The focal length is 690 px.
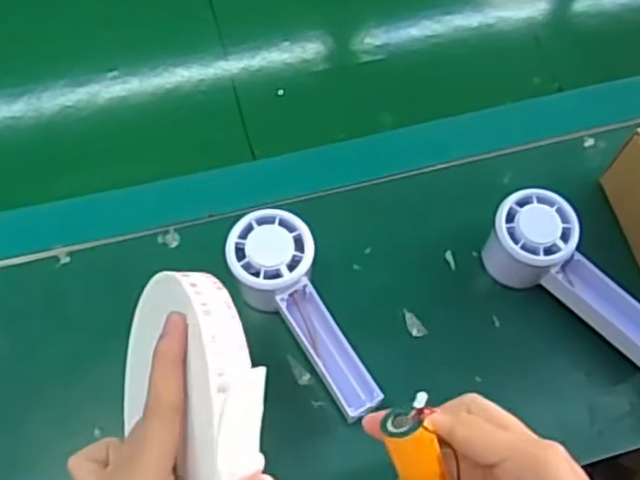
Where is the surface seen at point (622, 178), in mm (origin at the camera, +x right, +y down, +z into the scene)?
(228, -45, 507)

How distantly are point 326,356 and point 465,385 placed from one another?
0.104m

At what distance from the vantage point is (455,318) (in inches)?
19.81

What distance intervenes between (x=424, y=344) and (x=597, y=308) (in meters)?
0.125

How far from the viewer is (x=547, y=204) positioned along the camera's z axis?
475 millimetres

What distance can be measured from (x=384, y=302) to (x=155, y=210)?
0.189 metres

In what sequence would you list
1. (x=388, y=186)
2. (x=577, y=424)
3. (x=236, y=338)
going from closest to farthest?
1. (x=236, y=338)
2. (x=577, y=424)
3. (x=388, y=186)

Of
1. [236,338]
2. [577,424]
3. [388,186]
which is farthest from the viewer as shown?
[388,186]

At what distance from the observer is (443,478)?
28.9 centimetres

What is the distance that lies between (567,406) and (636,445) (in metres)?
0.054

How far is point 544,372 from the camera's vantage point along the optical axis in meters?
0.483

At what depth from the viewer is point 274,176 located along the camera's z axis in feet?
1.785

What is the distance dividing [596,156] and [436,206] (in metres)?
0.148

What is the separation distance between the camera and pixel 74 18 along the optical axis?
4.710 feet

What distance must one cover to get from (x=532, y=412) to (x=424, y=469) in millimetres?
220

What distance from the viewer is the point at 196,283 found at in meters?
0.327

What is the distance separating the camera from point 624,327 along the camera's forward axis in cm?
46.9

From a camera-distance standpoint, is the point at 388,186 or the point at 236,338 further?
the point at 388,186

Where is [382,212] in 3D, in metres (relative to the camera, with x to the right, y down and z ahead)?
(0.050, -0.019, 0.529)

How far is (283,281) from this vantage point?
45.5 centimetres

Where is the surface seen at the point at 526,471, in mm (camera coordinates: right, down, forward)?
(84, 95, 270)
